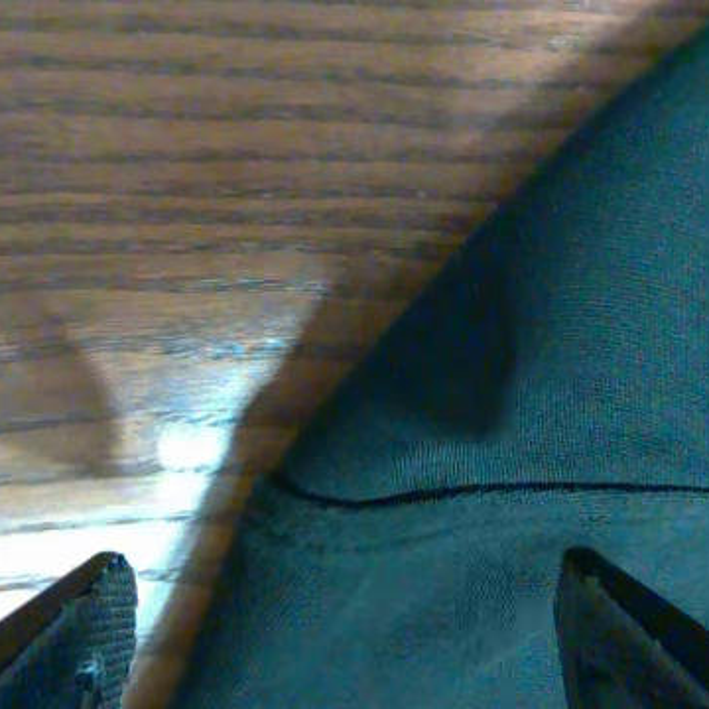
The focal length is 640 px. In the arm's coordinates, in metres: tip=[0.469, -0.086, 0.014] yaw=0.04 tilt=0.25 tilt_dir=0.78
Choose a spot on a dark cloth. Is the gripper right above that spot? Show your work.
Dark cloth: at (656, 386)
Going straight down, the gripper lands at: (311, 530)
Offset right in the picture ~ 0.060 m
Offset up in the picture ~ 0.024 m
Picture right, in the arm's axes = (cos(yaw), sin(yaw)) = (cos(0.04), sin(0.04)) = (0.999, 0.040)
Picture up, in the arm's axes = (-sin(yaw), cos(yaw)) = (-0.040, 0.999)
Move = offset right * picture right + offset up * picture up = 0.060 * (0.999, 0.040) + 0.024 * (-0.040, 0.999) = (0.059, 0.026) m
Target = tip + move = (0.469, -0.086) + (0.059, 0.026) = (0.528, -0.060) m
Length of the move = sqrt(0.059**2 + 0.026**2) = 0.064 m
Lined up (within 0.02 m)? 0.064 >= 0.02, so no
